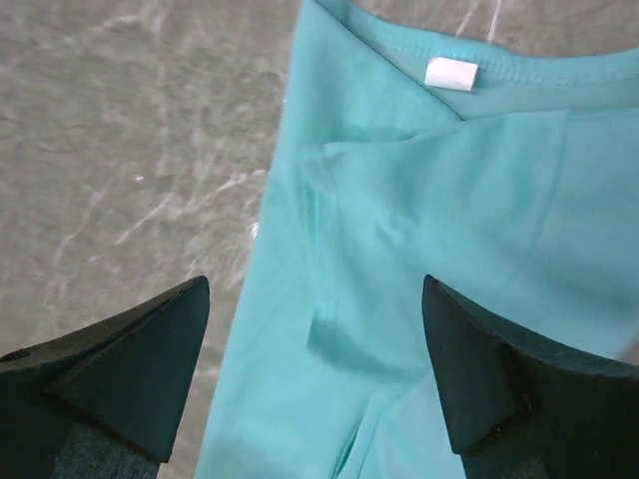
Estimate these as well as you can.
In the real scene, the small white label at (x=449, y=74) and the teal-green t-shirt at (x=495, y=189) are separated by 6.5 cm, point to point.
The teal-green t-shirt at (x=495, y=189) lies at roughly 21.0 cm from the camera.
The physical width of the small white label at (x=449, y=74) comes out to 1.4 cm.
